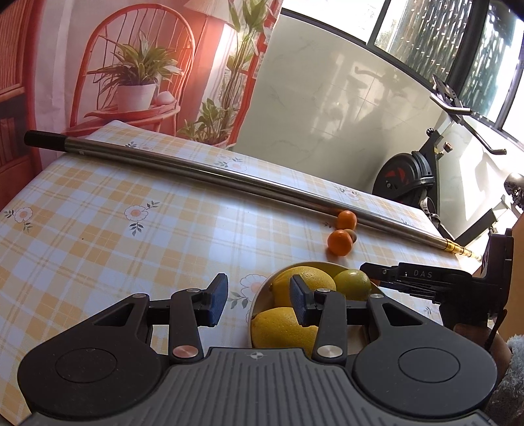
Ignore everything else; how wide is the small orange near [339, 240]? Width-wise, the small orange near [339, 240] comes in at 0.038 m.
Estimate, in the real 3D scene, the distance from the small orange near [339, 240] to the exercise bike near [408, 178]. Straight-line distance, the small orange near [339, 240] to the exercise bike near [408, 178]: 1.124 m.
